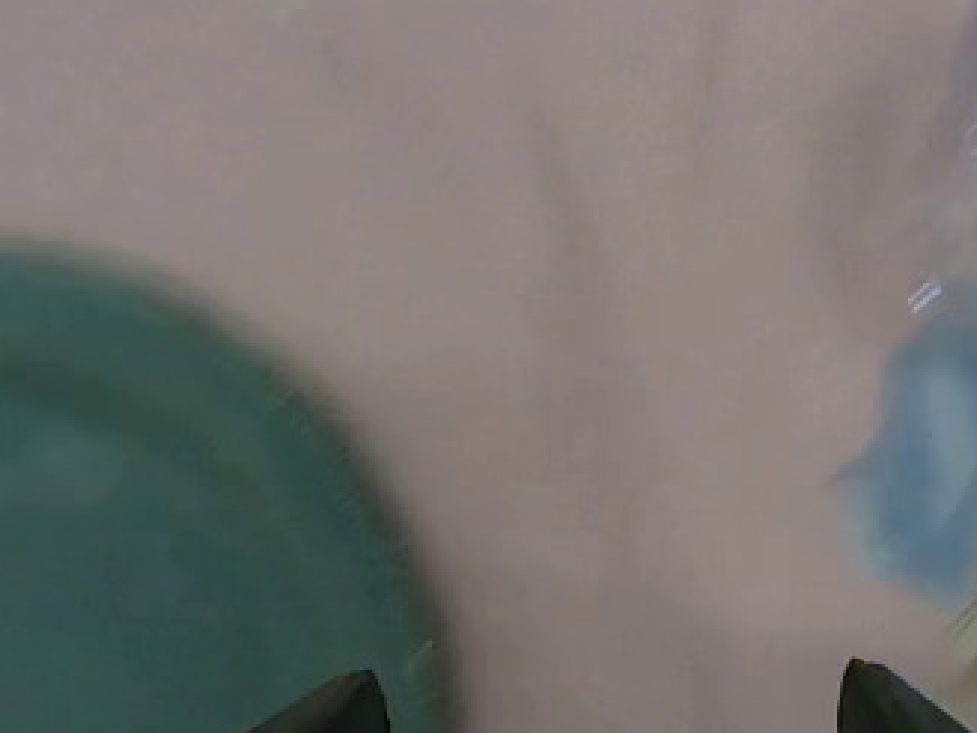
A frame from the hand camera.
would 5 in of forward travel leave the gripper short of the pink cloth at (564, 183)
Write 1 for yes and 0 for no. 1
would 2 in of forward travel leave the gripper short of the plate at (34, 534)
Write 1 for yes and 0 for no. 1
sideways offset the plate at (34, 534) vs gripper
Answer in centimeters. 14.0 cm left
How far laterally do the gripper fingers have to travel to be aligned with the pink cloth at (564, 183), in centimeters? 1.4 cm left
